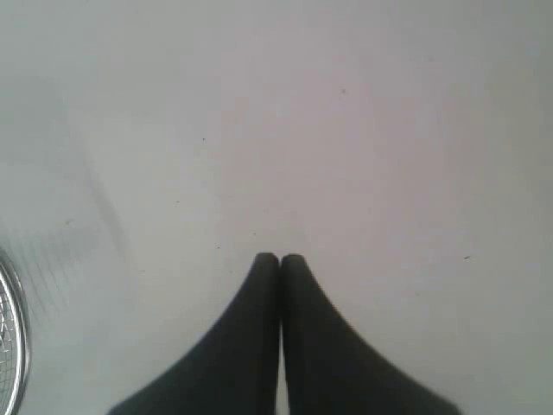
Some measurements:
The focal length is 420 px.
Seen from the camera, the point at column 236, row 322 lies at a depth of 8.3 centimeters.
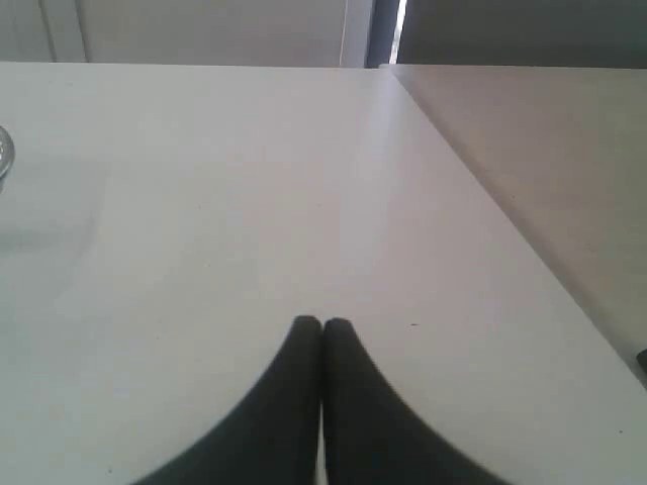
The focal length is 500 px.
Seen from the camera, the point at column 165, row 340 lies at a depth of 31.7 centimeters.
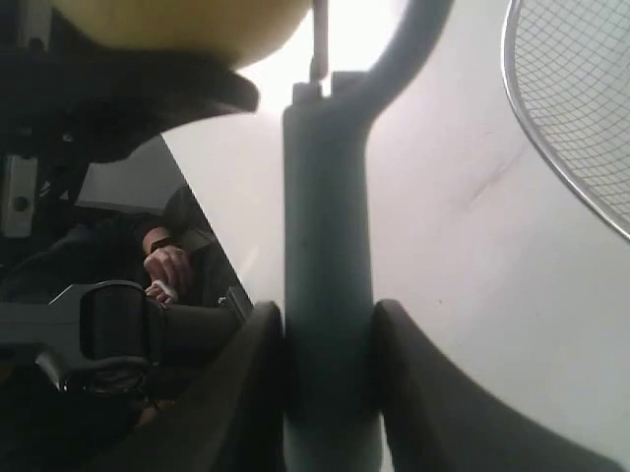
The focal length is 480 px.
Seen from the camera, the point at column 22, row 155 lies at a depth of 13.6 centimeters.
